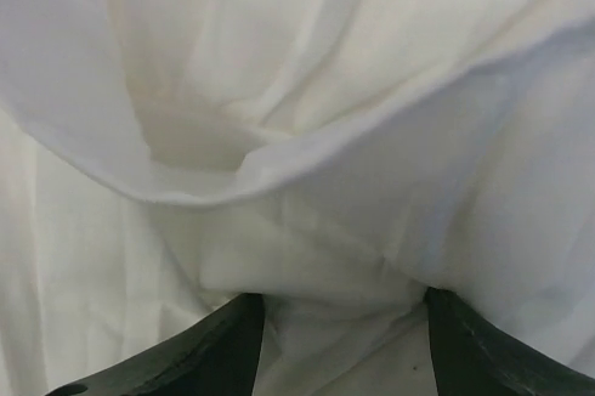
The approach depth from the fingertips to the cloth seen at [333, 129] is about 0.7 in.
